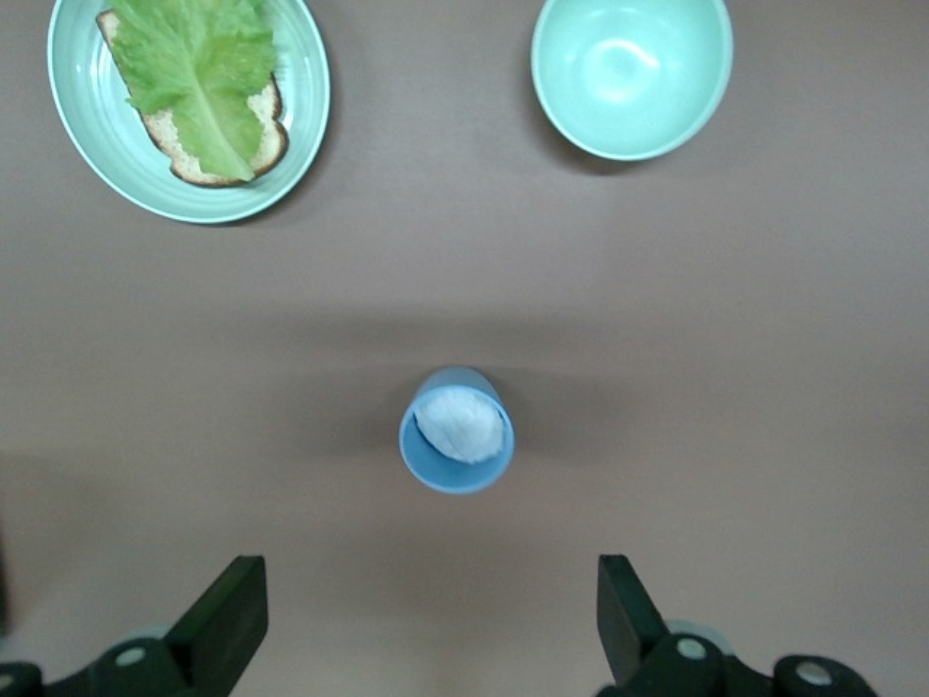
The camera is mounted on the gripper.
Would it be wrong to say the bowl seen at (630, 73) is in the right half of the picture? No.
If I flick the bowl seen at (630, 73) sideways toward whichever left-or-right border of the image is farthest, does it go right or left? Left.
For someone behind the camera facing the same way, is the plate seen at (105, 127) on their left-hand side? Yes.
